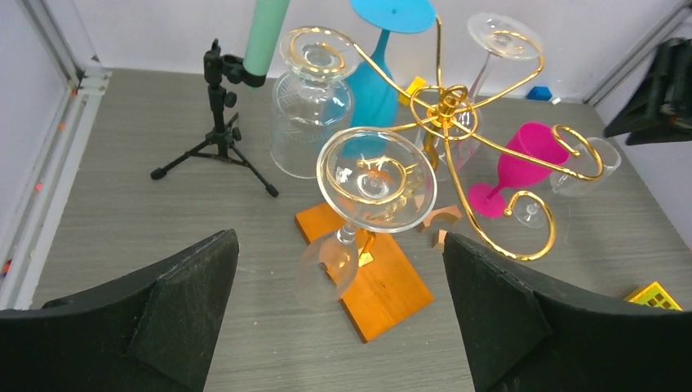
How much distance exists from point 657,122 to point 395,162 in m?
0.405

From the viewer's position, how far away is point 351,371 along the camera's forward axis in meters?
0.455

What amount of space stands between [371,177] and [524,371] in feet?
0.438

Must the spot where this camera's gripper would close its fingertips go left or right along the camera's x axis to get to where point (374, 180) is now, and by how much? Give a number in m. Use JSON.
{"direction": "right", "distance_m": 0.019}

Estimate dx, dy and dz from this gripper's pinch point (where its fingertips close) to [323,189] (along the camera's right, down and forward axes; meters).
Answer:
(-0.008, -0.022, 0.034)

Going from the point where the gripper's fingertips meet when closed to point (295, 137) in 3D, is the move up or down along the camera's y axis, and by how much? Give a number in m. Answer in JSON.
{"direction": "up", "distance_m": 0.065}

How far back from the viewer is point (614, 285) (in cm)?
61.0

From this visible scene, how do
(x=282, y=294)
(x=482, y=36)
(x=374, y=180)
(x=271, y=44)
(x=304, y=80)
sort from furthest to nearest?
(x=282, y=294), (x=271, y=44), (x=482, y=36), (x=304, y=80), (x=374, y=180)

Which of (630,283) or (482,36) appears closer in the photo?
(482,36)

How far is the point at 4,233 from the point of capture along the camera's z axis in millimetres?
463

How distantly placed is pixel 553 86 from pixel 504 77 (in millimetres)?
151

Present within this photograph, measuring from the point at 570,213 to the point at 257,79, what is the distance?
2.049 feet

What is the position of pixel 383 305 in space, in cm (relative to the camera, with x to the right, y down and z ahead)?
(5.2, 15.1, 49.1)

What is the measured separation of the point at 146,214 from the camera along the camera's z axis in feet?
1.689

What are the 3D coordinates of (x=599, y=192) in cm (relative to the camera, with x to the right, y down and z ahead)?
(53.0, -1.0, 72.9)

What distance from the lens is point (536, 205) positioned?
2.180ft

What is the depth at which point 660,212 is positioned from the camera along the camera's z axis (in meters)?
0.734

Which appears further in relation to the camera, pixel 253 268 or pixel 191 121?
pixel 191 121

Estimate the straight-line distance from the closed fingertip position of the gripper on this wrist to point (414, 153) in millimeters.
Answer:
88

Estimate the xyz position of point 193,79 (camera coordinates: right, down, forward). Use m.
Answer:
(-0.295, -0.227, 0.679)

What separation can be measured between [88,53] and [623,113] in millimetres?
876

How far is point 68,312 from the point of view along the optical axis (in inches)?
2.54

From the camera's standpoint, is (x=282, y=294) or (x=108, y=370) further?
(x=282, y=294)

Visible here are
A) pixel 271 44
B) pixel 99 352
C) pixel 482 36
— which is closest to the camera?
pixel 99 352

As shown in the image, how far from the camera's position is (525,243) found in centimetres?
62.0

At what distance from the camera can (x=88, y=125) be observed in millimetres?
579

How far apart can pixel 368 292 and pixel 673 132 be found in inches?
16.99
